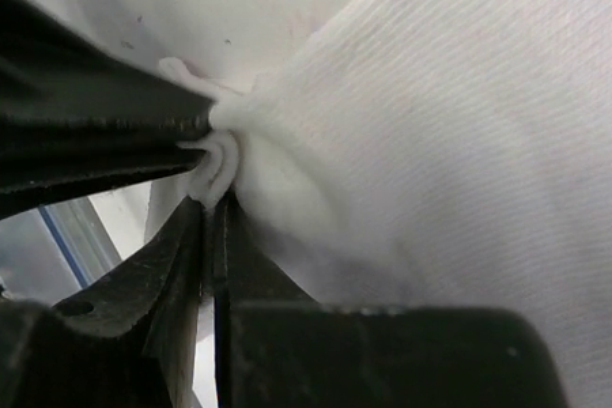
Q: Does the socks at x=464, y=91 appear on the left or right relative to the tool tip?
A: right
